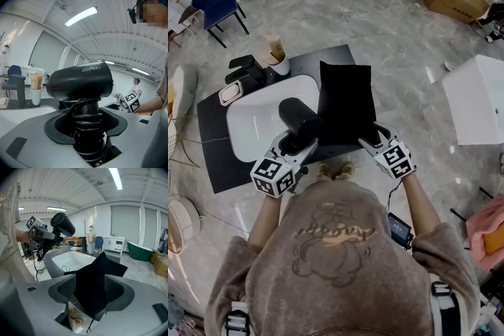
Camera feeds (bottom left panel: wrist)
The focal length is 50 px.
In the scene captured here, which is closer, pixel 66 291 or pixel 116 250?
pixel 66 291

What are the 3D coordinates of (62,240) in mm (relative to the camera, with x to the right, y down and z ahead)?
(-106, -58, 233)

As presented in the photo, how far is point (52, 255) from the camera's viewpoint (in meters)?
0.578

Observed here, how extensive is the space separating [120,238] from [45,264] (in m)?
2.544

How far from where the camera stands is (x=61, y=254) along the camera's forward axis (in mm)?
617

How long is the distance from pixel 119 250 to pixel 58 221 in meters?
2.566

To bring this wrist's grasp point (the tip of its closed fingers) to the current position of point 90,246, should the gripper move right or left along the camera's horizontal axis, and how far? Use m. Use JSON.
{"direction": "right", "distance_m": 0.065}

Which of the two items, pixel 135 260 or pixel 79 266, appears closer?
pixel 79 266

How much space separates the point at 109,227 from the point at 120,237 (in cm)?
88.3

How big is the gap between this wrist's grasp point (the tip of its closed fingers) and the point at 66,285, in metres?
0.052

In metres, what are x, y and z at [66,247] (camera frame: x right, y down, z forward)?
(-0.316, -0.084, 0.872)

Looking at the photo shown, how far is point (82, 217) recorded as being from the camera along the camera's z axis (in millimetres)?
3234

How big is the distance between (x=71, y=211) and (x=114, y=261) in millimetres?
4945

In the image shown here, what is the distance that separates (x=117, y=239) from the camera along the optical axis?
6.289 ft

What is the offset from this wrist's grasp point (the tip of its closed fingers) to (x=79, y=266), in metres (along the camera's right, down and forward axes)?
(-0.057, 0.115, 0.443)

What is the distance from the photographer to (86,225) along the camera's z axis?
3.328m

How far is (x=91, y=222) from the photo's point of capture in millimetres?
2979

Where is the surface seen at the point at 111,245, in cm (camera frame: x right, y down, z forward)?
(134.3, -34.3, 216.8)

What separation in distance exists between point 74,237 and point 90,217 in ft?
6.946

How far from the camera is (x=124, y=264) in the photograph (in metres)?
1.345

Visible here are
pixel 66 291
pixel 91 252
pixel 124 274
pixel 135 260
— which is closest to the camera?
pixel 66 291

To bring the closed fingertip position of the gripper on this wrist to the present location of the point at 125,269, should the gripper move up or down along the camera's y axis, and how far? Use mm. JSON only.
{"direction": "down", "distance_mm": 67}

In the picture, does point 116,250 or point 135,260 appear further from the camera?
point 116,250

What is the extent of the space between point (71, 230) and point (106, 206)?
132.71 inches

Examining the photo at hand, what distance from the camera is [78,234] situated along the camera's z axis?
157.62 inches

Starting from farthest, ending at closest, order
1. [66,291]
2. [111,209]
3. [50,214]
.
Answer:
[50,214] > [111,209] > [66,291]

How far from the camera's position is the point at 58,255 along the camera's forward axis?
1.924 feet
